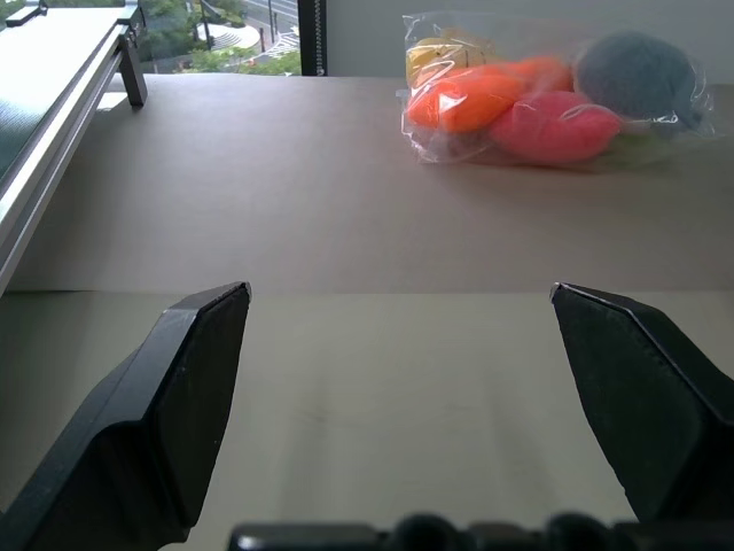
Please report how much more distance separates the camera from pixel x=366, y=452 than from pixel x=178, y=476.
A) 0.394 m
B) 0.099 m
C) 0.198 m
D) 0.050 m
B)
Say whether pixel x=411, y=109 is located less than 0.23 m from the camera that shot this.
A) Yes
B) No
B)
pixel x=110, y=385 vs pixel x=252, y=163, which is further away
A) pixel x=252, y=163
B) pixel x=110, y=385
A)
How far from the camera would you say pixel x=639, y=140 is?
A) 0.334 m
B) 0.202 m
C) 0.555 m
D) 0.122 m
A)
I want to know how far pixel x=366, y=452 is from pixel x=639, y=140.
A) 0.162 m
B) 0.314 m
C) 0.084 m
D) 0.606 m
B)
How far is pixel x=411, y=109 to pixel x=178, y=476?
A) 0.339 m
B) 0.593 m
A)
Give me the range from the camera to pixel x=205, y=192.
A) 0.504 m
B) 0.303 m
B)
